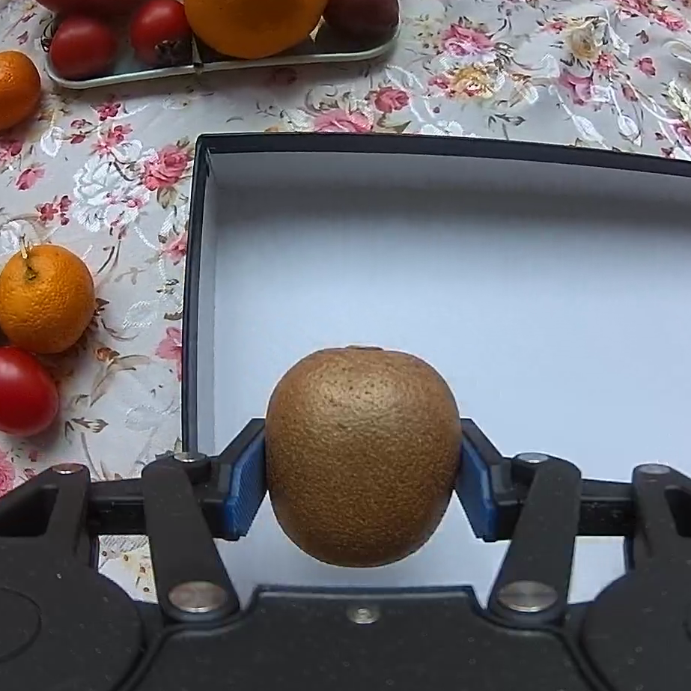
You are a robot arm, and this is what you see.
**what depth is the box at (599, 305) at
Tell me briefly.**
Maybe 0.237 meters.

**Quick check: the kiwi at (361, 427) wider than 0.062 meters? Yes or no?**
no

